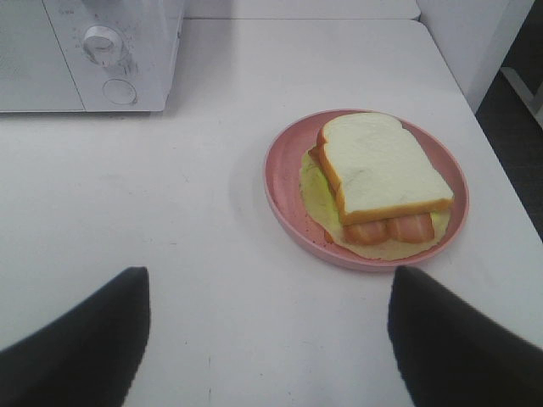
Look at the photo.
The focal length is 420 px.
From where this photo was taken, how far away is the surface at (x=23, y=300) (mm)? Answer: 369
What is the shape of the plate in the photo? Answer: Round
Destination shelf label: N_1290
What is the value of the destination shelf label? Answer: N_1290
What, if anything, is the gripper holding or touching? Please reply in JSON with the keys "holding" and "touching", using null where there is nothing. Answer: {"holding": null, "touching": null}
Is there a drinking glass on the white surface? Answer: No, there is not.
